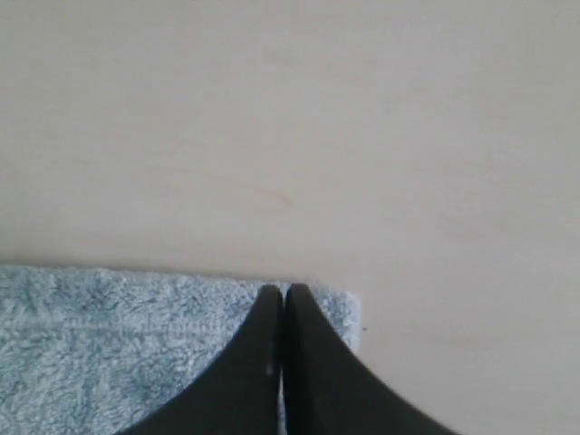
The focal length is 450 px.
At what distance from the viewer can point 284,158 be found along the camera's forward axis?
0.167 meters

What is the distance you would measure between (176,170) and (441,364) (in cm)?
12.2

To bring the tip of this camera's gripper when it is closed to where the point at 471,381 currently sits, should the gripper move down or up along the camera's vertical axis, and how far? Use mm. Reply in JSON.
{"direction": "down", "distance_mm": 36}

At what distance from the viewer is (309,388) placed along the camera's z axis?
0.233 feet

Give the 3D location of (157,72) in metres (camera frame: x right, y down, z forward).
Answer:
(-0.048, -0.046, 0.164)

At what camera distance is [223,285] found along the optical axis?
16.2 cm

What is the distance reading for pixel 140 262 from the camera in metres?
0.161

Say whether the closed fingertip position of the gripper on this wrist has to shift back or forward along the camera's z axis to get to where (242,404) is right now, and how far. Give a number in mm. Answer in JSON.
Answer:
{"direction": "back", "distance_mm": 54}

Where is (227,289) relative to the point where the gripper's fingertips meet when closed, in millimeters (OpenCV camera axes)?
(-21, 1, 42)

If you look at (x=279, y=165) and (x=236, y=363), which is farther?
(x=279, y=165)

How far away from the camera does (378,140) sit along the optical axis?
0.170m

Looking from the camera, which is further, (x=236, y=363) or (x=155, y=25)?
(x=155, y=25)

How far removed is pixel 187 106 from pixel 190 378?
3.82 inches

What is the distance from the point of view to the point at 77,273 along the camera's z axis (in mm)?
157

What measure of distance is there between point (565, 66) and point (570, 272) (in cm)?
8.0

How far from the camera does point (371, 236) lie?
168mm

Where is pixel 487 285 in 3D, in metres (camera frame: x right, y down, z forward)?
(0.075, 0.033, 0.171)

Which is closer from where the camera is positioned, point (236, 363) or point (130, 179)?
point (236, 363)

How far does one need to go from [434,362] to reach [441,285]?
2.9 cm

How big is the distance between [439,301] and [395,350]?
0.081 ft

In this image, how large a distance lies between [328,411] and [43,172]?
13.9 centimetres

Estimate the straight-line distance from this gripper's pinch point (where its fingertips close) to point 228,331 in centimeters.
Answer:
4.8

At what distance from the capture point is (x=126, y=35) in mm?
164

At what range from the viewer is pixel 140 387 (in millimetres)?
157

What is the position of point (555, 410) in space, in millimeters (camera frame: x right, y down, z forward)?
(101, 80, 171)
